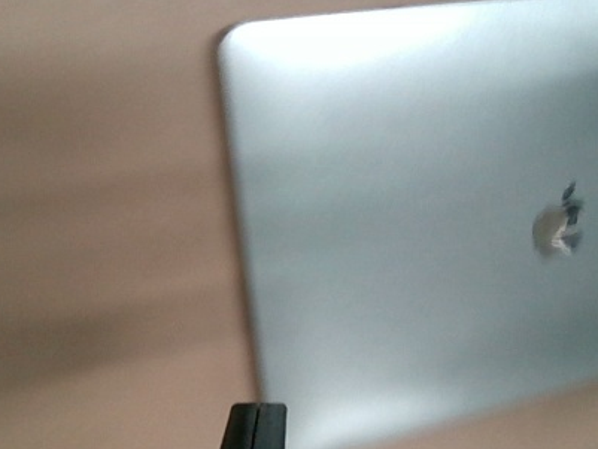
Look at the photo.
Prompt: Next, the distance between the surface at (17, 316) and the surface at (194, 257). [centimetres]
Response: 7.3 cm

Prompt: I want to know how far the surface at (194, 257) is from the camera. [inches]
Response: 9.4 in

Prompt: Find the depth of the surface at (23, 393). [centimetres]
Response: 23.8 cm

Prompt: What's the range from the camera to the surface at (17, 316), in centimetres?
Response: 22.6 cm

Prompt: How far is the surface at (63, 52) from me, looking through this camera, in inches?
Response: 7.8 in

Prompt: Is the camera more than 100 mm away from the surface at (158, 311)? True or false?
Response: true

